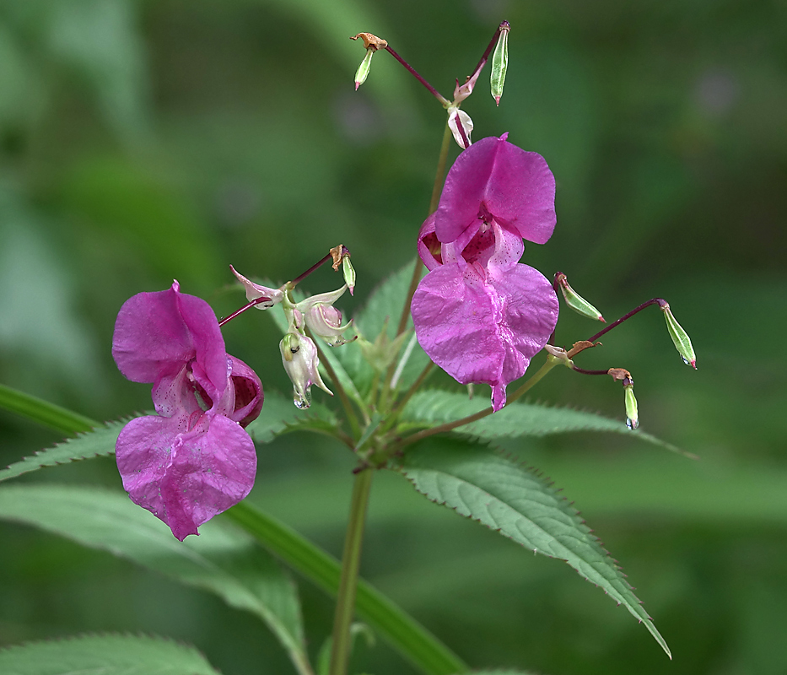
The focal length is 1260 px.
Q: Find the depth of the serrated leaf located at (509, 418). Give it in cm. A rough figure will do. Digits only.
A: 21
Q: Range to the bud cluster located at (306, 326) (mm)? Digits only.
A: 186
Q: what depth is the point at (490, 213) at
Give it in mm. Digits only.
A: 187
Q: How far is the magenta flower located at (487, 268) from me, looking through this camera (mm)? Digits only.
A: 182
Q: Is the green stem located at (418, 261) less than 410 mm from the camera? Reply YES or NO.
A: YES
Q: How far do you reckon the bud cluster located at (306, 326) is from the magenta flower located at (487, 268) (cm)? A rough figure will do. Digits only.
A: 3
